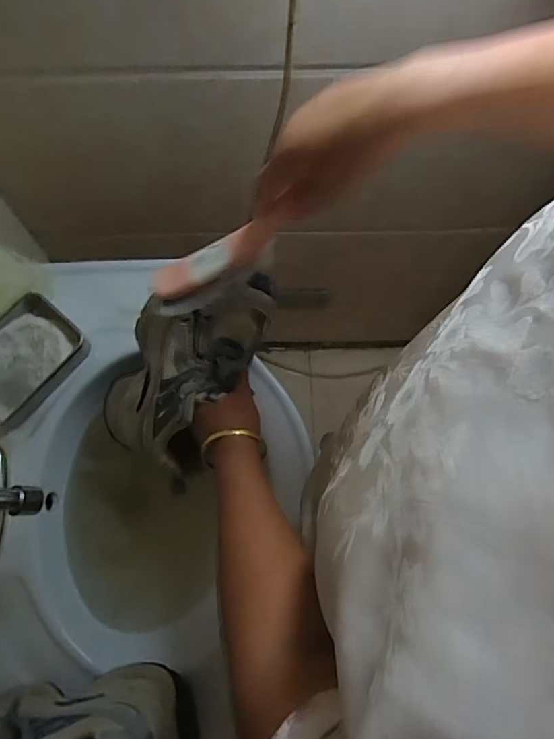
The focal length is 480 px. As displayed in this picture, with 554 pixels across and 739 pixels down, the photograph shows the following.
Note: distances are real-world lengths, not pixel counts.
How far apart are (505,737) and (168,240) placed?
0.80 metres

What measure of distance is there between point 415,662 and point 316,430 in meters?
1.18

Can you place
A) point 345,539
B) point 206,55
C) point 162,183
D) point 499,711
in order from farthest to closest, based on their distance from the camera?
1. point 162,183
2. point 206,55
3. point 345,539
4. point 499,711

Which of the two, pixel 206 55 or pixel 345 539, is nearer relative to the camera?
pixel 345 539

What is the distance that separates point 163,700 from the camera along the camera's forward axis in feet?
1.37

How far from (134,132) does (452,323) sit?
526 millimetres

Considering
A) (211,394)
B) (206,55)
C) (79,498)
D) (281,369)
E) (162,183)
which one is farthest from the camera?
(281,369)

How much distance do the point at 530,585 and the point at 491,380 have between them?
8.2cm

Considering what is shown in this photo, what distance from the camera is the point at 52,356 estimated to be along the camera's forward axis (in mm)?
549

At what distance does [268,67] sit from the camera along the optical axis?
1.730 feet

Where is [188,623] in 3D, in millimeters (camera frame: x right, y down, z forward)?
(-96, 275, 496)

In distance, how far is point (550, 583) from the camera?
13.3cm

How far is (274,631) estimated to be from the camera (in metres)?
0.28

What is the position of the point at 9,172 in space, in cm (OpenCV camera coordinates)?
(-36.4, -26.6, 65.0)

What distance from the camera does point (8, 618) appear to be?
487 millimetres

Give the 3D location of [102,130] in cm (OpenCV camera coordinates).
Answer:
(-21.4, -29.1, 59.4)

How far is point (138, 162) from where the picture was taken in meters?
0.65

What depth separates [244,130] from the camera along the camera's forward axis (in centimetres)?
60.5

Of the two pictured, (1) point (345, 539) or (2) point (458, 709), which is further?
(1) point (345, 539)

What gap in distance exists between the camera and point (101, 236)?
79.6cm

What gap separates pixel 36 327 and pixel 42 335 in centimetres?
1.2

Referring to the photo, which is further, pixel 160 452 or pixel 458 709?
pixel 160 452

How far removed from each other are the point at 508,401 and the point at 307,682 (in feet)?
0.61
